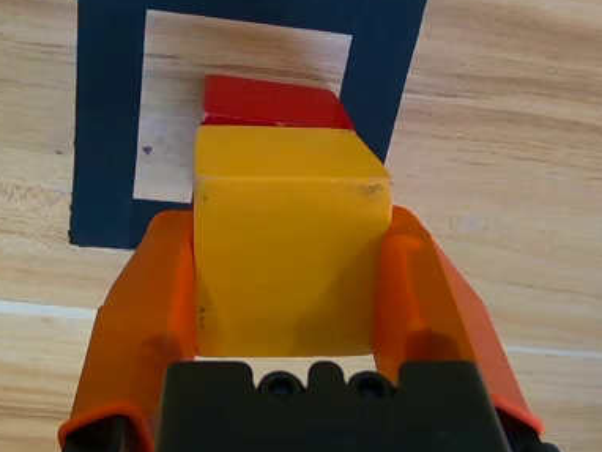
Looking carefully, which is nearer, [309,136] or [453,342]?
[453,342]

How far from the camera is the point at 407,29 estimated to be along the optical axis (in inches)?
7.41

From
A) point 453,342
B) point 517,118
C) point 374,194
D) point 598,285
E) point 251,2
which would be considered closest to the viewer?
point 453,342

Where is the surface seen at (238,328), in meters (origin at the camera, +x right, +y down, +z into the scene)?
(-0.013, 0.022, 0.133)

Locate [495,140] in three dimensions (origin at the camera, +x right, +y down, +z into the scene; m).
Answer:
(0.065, -0.029, 0.210)

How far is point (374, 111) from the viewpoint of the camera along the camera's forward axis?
0.655 ft

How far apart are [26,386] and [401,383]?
0.201 meters

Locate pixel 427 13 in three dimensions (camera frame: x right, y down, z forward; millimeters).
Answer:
(38, -65, 187)

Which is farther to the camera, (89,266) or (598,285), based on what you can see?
(598,285)

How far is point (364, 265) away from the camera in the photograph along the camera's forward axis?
0.130 metres

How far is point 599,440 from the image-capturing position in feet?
0.939

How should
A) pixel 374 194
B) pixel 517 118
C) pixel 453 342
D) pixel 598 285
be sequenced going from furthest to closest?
pixel 598 285, pixel 517 118, pixel 374 194, pixel 453 342

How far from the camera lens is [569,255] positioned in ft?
0.774

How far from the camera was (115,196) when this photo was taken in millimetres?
203

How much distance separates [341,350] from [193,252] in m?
0.039

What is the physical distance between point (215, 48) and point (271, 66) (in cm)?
1.8

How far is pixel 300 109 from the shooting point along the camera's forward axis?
0.567 feet

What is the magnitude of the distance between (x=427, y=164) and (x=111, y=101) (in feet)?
0.348

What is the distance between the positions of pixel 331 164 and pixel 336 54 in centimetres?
7.3

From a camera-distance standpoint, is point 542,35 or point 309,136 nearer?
point 309,136

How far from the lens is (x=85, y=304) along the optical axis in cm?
22.2

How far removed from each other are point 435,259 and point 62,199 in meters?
0.134

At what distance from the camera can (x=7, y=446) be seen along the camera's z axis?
9.84 inches
